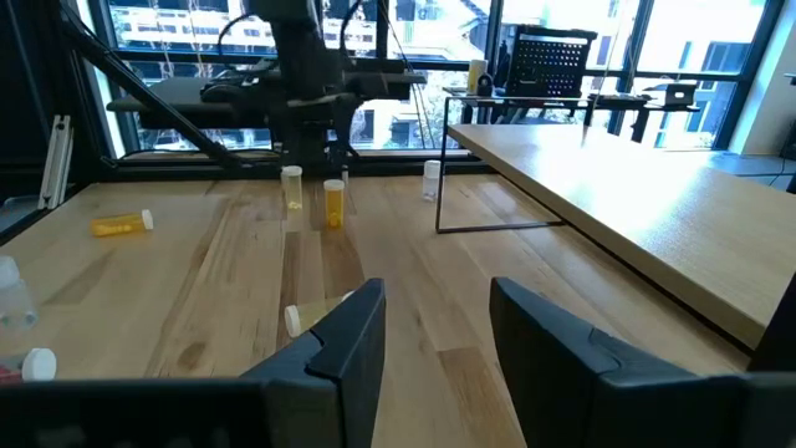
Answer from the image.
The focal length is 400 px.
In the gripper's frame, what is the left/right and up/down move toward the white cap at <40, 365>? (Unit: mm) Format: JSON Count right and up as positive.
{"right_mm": -270, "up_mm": -136}
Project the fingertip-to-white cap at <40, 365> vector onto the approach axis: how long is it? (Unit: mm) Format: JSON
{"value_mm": 133}
